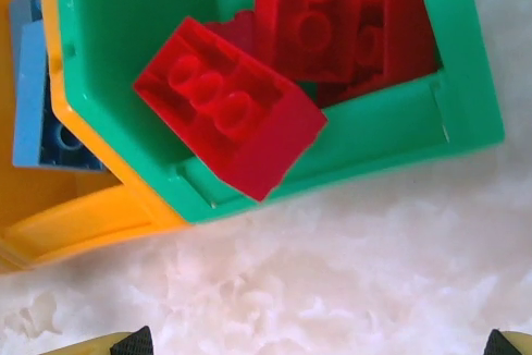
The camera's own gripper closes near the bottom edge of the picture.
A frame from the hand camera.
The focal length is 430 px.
Gripper aimed at the green container at (461, 58), within 3 cm? (yes/no)

No.

how much sideways and how much vertical for the gripper to target the blue lego at (36, 89)

Needs 11.9 cm to the left and 3.3 cm up to point at the blue lego at (36, 89).

Looking at the image, how far left or right of the fingertips is the orange container at (63, 225)?

For the orange container at (63, 225): 11.6 cm to the left.

Approach-axis distance from fingertips to the green container at (461, 58), please.

Roughly 4.1 cm.

